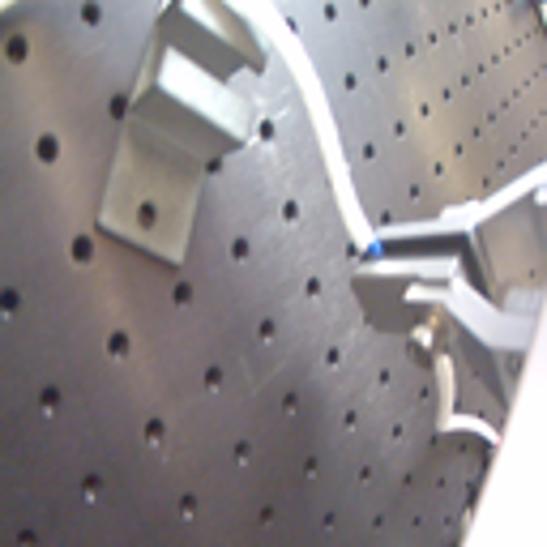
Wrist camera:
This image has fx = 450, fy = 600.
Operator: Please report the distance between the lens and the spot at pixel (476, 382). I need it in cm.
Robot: Around 25.6cm.
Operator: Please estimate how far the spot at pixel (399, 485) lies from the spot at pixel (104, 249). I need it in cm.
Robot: Estimated: 16.5cm.
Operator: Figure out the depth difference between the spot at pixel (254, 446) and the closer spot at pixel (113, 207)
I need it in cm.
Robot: About 3.5cm.
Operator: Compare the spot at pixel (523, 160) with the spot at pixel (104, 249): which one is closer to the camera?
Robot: Going with the spot at pixel (104, 249).
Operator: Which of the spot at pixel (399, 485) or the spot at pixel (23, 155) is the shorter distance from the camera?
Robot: The spot at pixel (23, 155), by the look of it.
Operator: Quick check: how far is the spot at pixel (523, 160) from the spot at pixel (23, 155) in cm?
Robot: About 31.9cm, straight-line.
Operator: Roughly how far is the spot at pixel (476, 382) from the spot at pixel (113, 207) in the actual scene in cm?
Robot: Just about 22.4cm.
